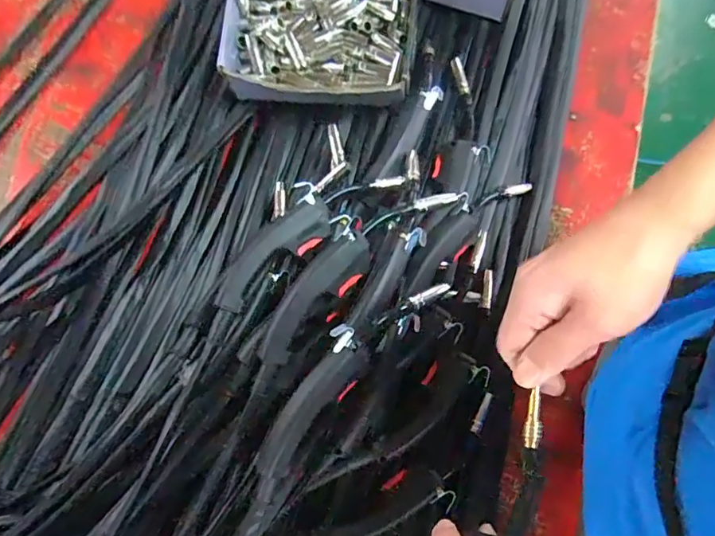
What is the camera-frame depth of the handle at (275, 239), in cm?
58.2
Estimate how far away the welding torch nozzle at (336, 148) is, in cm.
63.6
